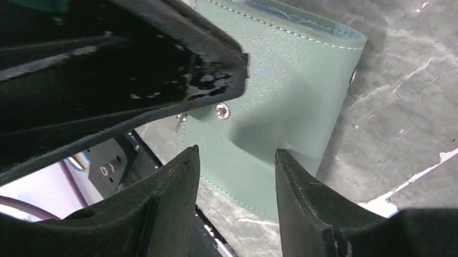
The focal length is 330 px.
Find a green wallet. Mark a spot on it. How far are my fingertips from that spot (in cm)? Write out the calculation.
Where the fingertips would meet: at (235, 154), depth ≈ 14.9 cm
Green wallet: at (302, 47), depth ≈ 12.3 cm
Ahead = object depth − fingertip depth = 12.3 − 14.9 = -2.6 cm
Right of the fingertips ≈ 2.6 cm
Down from the fingertips ≈ -4.3 cm
Total distance = √(ahead² + right² + down²) = √((-2.6)² + 2.6² + (-4.3)²) = 5.7 cm
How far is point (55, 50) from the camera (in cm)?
6.9
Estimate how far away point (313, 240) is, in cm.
6.0
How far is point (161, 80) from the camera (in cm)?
8.4
